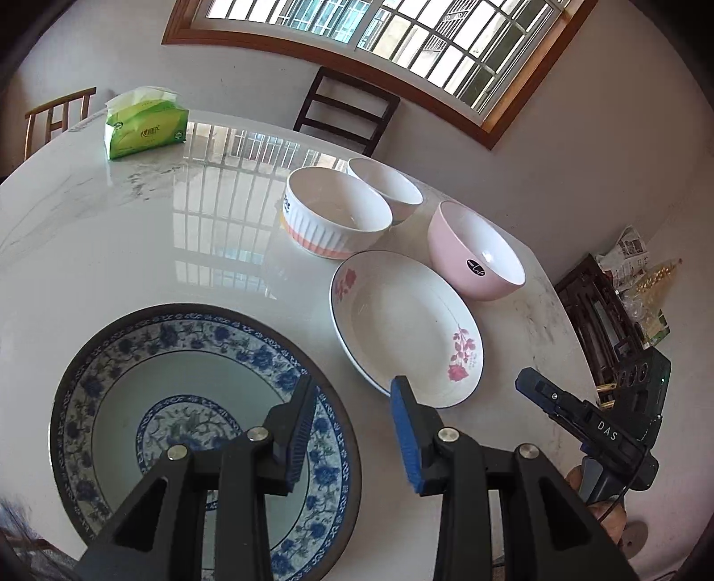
Q: If I'm looking through this camera, how far away is the spot at (159, 179)?
A: 27 centimetres
Q: If I'm looking through this camera, how far away is the spot at (459, 336)?
A: 30 centimetres
Q: If I'm looking through this camera, how far away is the spot at (399, 528)?
A: 16 centimetres
Q: If I'm looking through this camera, how far away is the spot at (176, 391)?
A: 15 centimetres
Q: If I'm looking through this camera, how far away is the spot at (338, 380)?
A: 23 centimetres
Q: If I'm looking through this camera, how far away is the spot at (292, 321)?
A: 24 centimetres
Q: Can you tell how far the spot at (209, 457) is from the camera?
A: 7 centimetres
